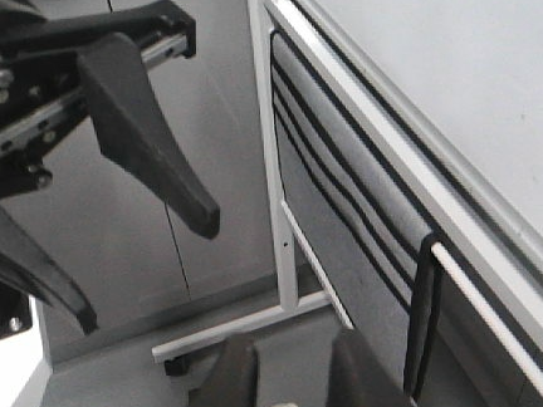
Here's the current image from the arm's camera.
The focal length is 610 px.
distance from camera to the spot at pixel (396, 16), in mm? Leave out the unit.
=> 458
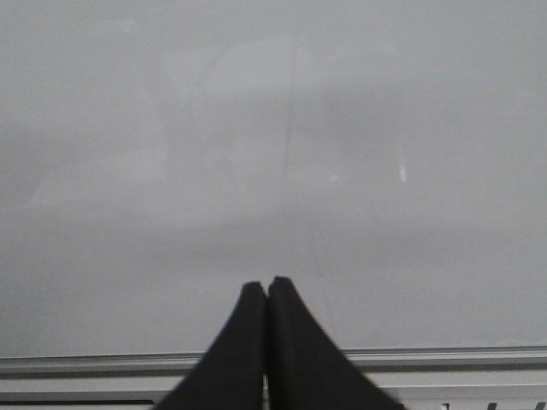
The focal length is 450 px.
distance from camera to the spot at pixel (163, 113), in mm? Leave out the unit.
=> 240
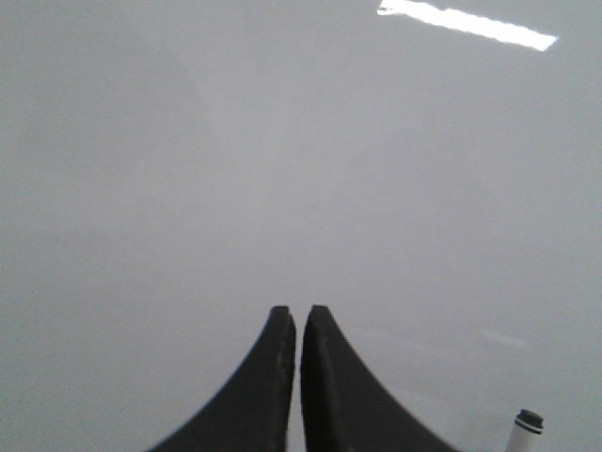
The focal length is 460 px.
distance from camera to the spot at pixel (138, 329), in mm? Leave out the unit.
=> 298
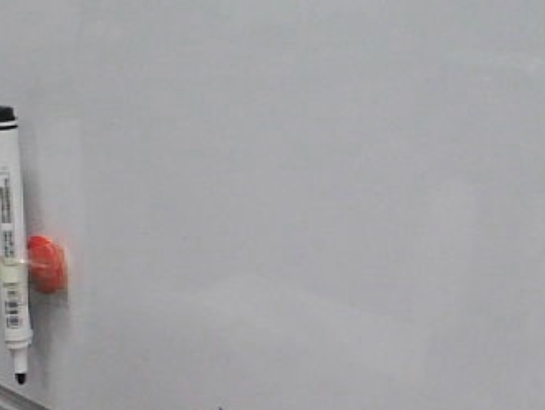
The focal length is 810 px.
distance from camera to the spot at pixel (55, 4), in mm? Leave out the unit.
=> 347
